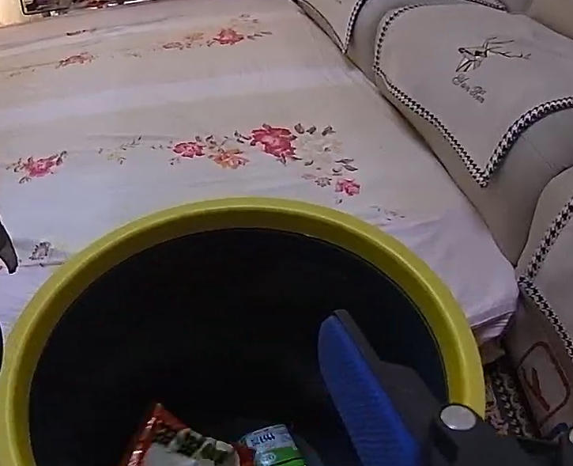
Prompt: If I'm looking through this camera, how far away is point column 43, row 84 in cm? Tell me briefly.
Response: Along the camera's viewing axis, point column 43, row 84 is 142.1 cm out.

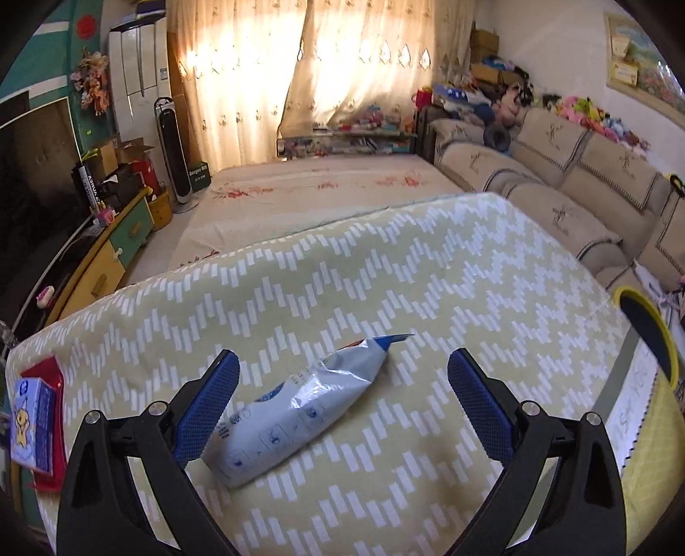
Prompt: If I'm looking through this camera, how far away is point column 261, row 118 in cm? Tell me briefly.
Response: Along the camera's viewing axis, point column 261, row 118 is 202.7 cm out.

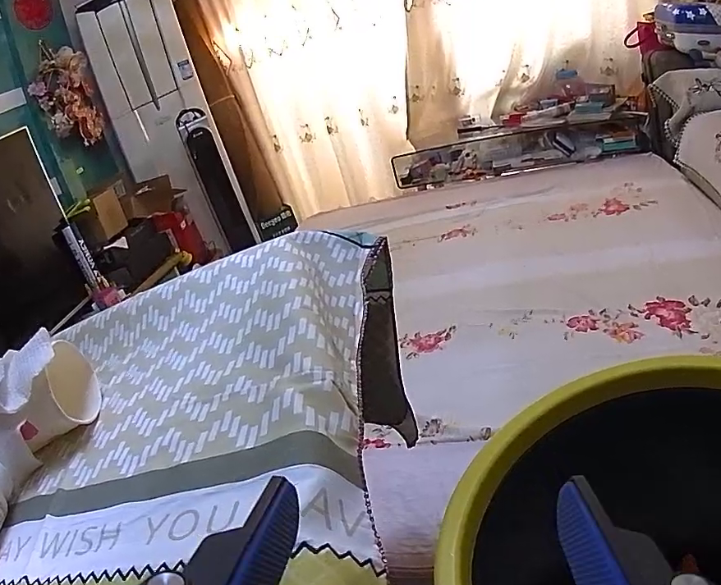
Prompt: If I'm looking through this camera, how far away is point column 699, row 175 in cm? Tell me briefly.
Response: Along the camera's viewing axis, point column 699, row 175 is 143.8 cm out.

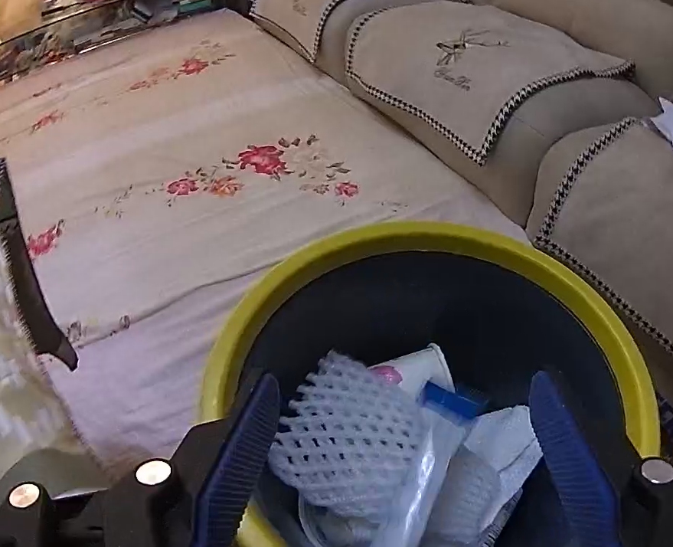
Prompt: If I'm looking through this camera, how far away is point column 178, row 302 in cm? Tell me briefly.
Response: Along the camera's viewing axis, point column 178, row 302 is 84.3 cm out.

